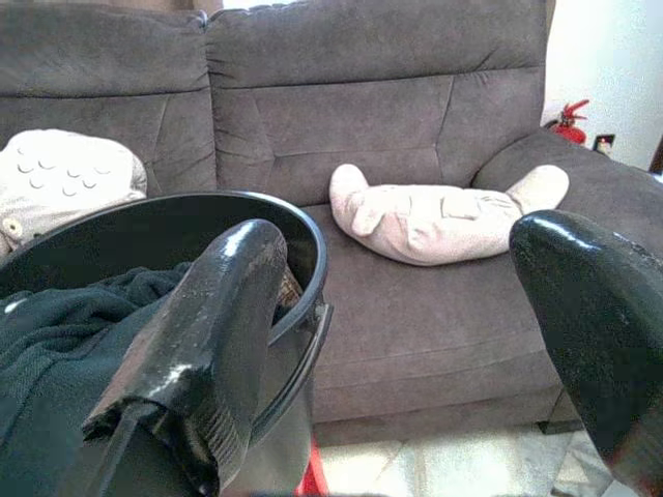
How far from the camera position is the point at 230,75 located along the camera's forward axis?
1.056 m

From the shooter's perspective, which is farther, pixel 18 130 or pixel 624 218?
pixel 18 130

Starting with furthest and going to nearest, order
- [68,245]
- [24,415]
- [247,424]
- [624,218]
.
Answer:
[624,218] > [68,245] > [24,415] > [247,424]

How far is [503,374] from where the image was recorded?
0.773m

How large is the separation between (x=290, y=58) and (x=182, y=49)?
10.43 inches

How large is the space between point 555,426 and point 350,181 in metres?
0.740

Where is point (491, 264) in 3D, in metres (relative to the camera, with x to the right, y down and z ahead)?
(0.310, 0.046, 0.830)

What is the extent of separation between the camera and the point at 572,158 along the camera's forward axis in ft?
3.125

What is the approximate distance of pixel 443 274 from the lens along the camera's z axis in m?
0.812

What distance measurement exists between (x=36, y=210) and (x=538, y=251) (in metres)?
0.955

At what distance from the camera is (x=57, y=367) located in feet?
0.646

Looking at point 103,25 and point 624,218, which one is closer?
point 624,218

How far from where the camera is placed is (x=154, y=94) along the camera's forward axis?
1.031m

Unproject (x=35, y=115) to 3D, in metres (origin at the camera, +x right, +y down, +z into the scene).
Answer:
(-0.707, -0.297, 0.996)

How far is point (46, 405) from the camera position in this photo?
0.184 m

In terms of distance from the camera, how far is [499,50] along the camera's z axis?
1.069 metres

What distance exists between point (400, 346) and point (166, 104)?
0.800 metres

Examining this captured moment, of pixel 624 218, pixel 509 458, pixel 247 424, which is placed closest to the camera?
pixel 247 424

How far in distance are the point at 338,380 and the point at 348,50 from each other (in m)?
0.779

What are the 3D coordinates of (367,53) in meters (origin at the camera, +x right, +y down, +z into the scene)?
(0.082, -0.467, 1.046)

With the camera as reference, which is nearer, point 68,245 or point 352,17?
point 68,245

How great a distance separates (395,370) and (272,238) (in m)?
0.698

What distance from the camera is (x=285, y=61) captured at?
1.043m
